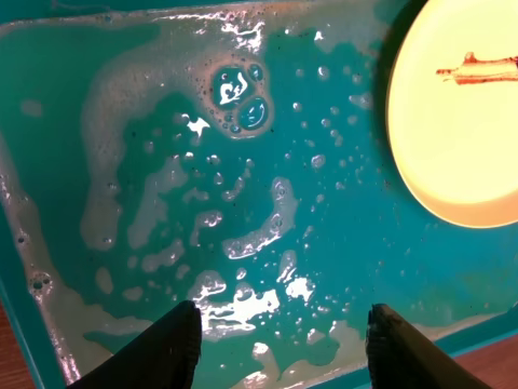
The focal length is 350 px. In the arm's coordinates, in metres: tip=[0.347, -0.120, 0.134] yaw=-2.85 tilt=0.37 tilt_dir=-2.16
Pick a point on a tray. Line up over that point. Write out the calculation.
Tray: at (145, 206)
Where the gripper would land: (219, 200)
Gap right in the image ≈ -0.045 m
Gap up in the image ≈ -0.001 m
Image right, in the arm's axes = (cos(yaw), sin(yaw)) = (cos(-2.85), sin(-2.85)) = (-0.958, -0.287)
Image up, in the arm's axes = (-sin(yaw), cos(yaw)) = (0.287, -0.958)
Move = gap right × image right + gap up × image up = -0.045 × (-0.958, -0.287) + (-0.001) × (0.287, -0.958) = (0.043, 0.014) m
Target = tip + move = (0.347, -0.120) + (0.043, 0.014) = (0.390, -0.106) m
Distance to move = √(0.043² + 0.014²) = 0.045 m
Lined up to begin with (within 0.02 m)? 0.045 ≥ 0.02, so no
